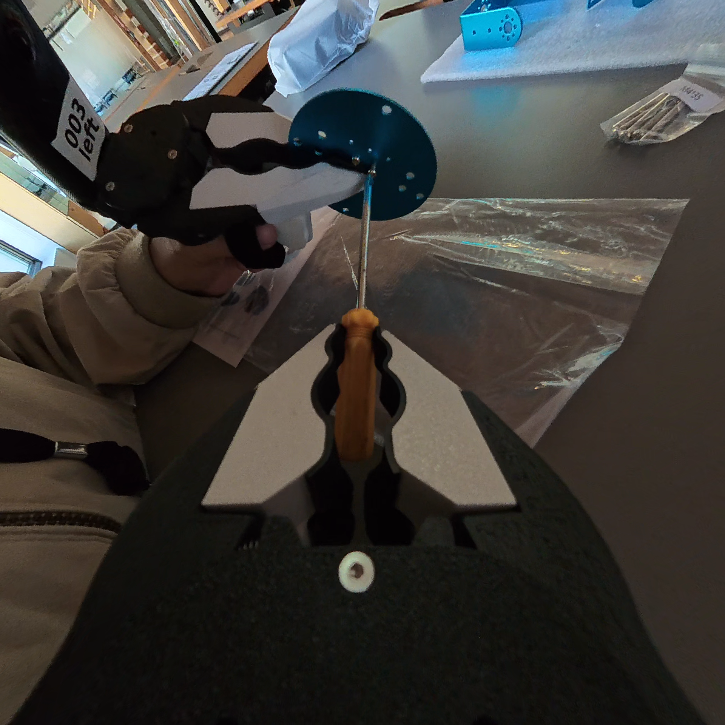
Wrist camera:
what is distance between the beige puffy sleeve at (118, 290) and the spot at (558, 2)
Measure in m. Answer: 0.447 m
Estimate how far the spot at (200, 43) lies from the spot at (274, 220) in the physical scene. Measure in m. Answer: 6.368 m
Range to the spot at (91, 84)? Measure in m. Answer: 4.348 m
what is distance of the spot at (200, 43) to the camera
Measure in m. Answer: 4.245 m
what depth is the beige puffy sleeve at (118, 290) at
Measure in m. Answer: 0.265 m
